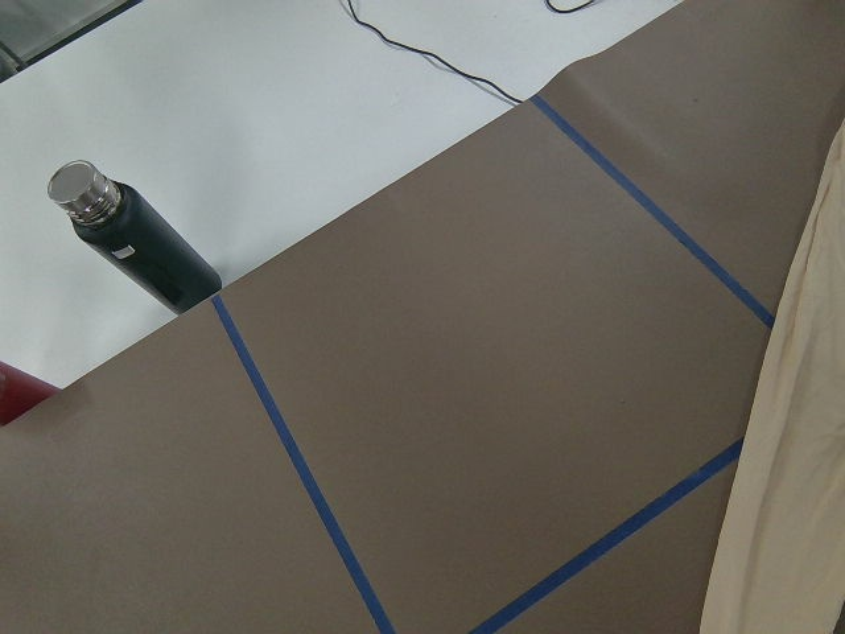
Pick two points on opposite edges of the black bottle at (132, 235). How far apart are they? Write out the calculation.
True size ≈ 6.8 cm
Edges: (108, 260), (156, 211)
Apparent size = √((156 − 108)² + (260 − 211)²) = 69 px
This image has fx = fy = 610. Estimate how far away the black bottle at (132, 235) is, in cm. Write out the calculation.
Depth = focal length × true size ÷ apparent size = 610 × 6.8 ÷ 69 = 60.1 cm
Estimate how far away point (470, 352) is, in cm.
55.9
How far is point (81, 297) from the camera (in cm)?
79.6
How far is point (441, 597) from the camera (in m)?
0.478
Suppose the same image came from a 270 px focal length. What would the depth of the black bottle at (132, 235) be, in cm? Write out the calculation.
Depth = focal length × true size ÷ apparent size = 270 × 6.8 ÷ 69 = 26.6 cm
